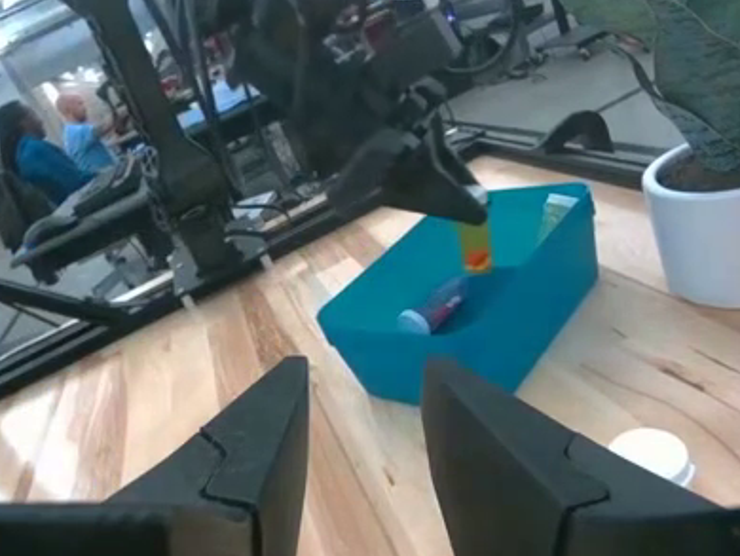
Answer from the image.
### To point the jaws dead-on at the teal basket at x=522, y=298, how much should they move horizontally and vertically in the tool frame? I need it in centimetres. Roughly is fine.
12 cm to the right, then 9 cm down.

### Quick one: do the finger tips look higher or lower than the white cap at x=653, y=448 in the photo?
Higher.

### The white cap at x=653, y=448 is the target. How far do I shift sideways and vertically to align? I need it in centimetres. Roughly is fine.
12 cm to the right, then 8 cm down.

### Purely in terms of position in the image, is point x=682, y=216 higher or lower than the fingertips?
Higher.

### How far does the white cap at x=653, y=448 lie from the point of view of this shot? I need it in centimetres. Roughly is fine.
22 cm.

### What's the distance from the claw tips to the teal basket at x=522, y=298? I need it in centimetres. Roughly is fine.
28 cm.

